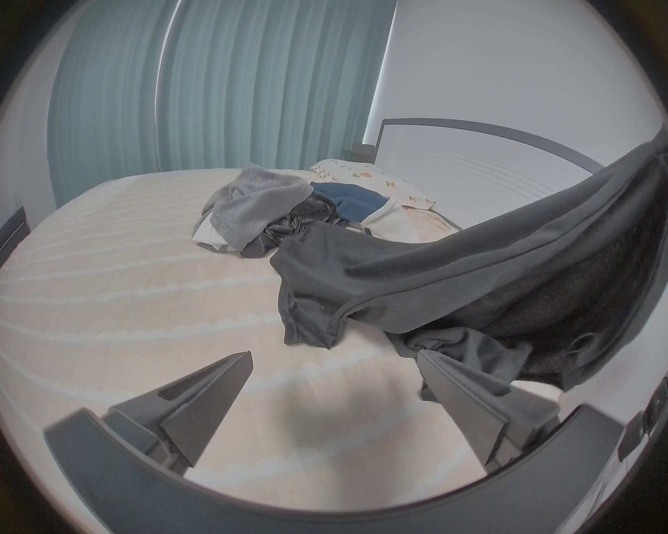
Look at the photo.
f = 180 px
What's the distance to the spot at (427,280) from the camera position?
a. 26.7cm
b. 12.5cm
b
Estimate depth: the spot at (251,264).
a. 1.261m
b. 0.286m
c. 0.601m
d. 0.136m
b
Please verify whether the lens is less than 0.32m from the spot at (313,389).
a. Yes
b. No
a
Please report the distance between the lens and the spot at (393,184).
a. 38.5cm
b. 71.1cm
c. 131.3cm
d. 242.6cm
b
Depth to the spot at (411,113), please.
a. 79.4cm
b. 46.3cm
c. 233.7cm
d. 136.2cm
a
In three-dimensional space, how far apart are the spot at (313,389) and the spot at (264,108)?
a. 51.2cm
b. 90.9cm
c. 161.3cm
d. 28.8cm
c
